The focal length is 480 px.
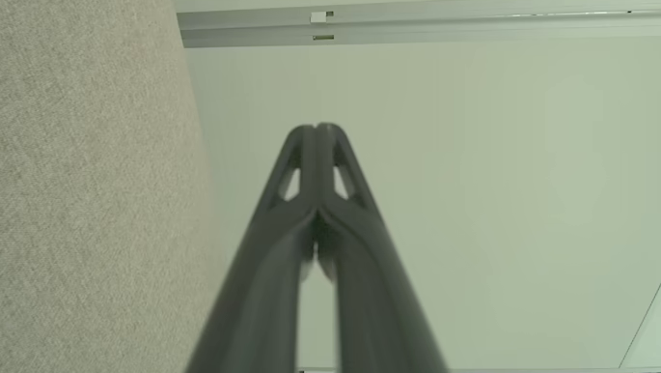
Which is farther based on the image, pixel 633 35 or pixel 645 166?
pixel 645 166

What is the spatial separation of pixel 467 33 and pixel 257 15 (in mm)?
331

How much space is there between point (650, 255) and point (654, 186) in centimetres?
19.2

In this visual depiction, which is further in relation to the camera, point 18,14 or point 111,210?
point 111,210

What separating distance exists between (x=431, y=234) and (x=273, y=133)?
389 millimetres

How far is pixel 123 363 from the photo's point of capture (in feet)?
1.008

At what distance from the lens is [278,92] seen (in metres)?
0.810

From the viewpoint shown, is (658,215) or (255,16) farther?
(658,215)

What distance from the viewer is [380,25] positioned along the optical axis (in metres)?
0.710

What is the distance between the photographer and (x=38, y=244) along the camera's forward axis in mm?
217

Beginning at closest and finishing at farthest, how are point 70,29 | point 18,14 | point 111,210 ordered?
point 18,14
point 70,29
point 111,210

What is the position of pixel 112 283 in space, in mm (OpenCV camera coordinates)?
(-131, 58, 287)

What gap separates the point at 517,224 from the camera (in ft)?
3.174

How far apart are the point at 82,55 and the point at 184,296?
24.1cm

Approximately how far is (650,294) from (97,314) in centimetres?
117.4

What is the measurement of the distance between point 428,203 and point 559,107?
29.4 cm

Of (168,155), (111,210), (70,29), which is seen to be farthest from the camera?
(168,155)

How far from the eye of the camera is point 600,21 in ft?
2.236

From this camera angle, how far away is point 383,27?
2.333 ft

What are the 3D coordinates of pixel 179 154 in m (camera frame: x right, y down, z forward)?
(-0.130, -0.028, 0.401)

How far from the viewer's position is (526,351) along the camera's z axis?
1224mm

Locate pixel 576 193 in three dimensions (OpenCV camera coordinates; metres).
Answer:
(0.464, 0.010, 0.912)

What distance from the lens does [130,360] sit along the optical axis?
0.317 m
